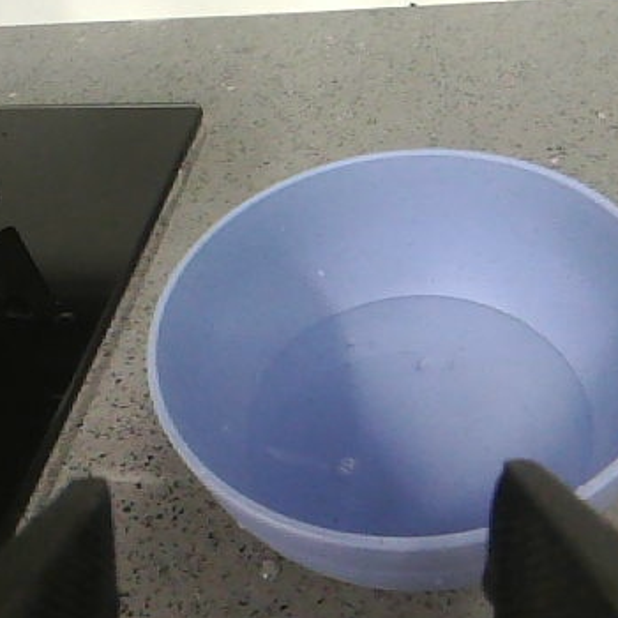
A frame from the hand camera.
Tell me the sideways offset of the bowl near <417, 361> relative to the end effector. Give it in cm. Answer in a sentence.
Compared with the fingertips, the bowl near <417, 361> sits off to the side by 4.2 centimeters to the right.
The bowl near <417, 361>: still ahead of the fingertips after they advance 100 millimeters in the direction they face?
Yes.
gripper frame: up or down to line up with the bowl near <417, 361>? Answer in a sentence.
In the gripper's own frame, pointing straight at the bowl near <417, 361> requires the gripper to move down.
